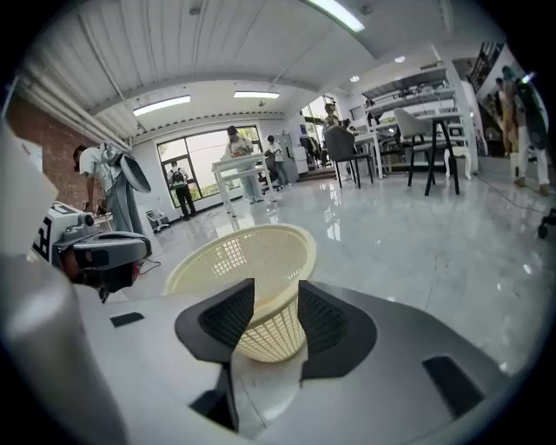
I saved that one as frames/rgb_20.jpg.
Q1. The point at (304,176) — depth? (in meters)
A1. Looks like 4.64 metres.

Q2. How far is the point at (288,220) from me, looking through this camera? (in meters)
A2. Somewhere near 1.10 metres.

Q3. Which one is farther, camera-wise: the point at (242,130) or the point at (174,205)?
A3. The point at (242,130) is the farther one.

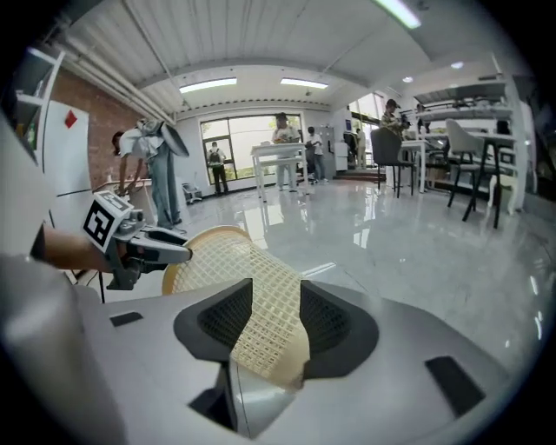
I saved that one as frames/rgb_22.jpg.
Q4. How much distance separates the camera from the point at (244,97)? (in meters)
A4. Close to 3.07 metres.

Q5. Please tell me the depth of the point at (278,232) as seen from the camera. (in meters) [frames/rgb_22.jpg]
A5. It's about 0.85 metres away.

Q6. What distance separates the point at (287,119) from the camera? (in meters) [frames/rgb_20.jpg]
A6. I'd say 4.55 metres.

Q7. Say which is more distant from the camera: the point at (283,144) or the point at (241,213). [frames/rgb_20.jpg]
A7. The point at (283,144) is more distant.

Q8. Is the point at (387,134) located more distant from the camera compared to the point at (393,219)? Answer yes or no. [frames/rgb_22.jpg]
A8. Yes

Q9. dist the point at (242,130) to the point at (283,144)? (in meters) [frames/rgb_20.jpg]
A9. Around 1.60 metres, point to point.

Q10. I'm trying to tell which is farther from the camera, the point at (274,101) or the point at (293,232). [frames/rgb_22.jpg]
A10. The point at (274,101) is further away.

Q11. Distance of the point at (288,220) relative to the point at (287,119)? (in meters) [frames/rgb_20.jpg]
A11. About 5.28 metres apart.

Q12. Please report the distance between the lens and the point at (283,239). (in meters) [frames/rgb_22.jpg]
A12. The point at (283,239) sits about 0.75 metres away.

